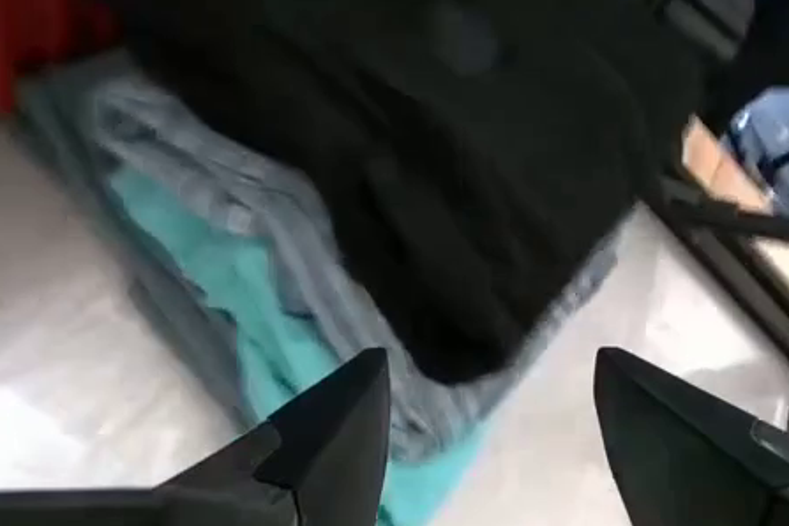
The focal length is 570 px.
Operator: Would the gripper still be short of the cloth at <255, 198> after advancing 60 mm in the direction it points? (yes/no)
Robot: yes
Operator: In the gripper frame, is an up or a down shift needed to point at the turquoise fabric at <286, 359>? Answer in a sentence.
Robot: In the gripper's frame, pointing straight at the turquoise fabric at <286, 359> requires the gripper to move down.
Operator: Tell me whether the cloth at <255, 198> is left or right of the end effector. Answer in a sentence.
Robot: Relative to the gripper, the cloth at <255, 198> is on the left.
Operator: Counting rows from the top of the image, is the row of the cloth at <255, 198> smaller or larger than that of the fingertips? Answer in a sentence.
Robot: The row number is smaller for the cloth at <255, 198>.
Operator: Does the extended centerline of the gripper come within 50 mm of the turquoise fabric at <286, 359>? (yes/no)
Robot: no
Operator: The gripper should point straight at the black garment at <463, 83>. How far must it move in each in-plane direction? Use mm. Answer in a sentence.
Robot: Along its own axes, the gripper should go toward the black garment at <463, 83> by 0 mm left and 50 mm up.
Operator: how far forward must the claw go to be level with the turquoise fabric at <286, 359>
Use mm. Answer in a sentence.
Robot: Counting only the direction the gripper points, the turquoise fabric at <286, 359> is ahead of the jaw tips by 120 mm.
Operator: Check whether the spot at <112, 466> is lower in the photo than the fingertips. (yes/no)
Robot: Yes.
